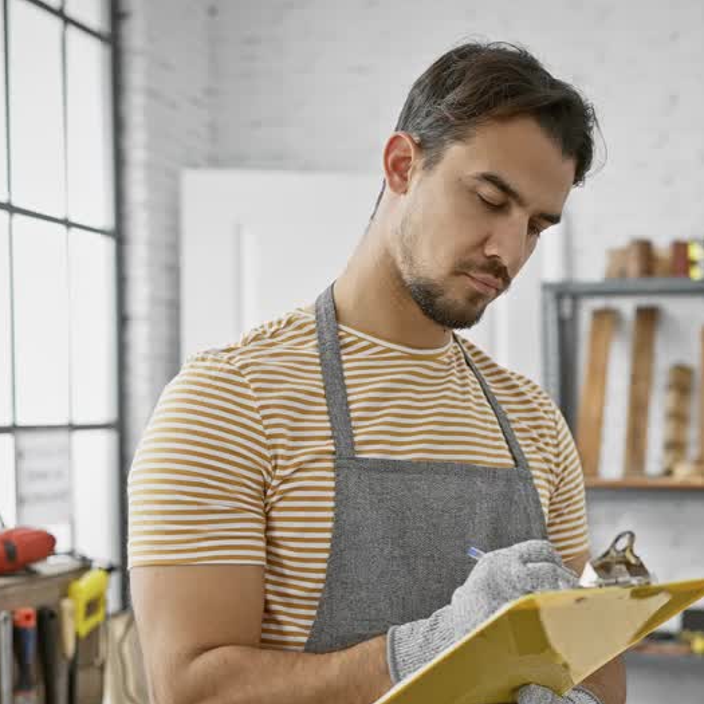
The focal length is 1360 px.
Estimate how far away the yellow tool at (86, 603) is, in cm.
300.2
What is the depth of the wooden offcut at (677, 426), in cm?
476.2
